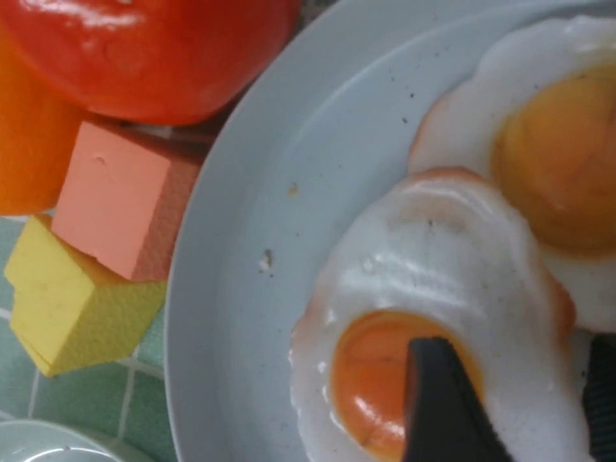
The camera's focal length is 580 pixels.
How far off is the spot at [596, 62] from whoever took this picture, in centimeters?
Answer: 13.2 centimeters.
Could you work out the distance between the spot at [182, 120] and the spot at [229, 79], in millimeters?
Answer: 19 millimeters.
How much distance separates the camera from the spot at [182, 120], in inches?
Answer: 6.3 inches.
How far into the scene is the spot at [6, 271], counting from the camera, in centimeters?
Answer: 18.8 centimeters.
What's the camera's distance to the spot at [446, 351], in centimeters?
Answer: 10.3 centimeters.
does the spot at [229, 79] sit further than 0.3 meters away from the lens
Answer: No.
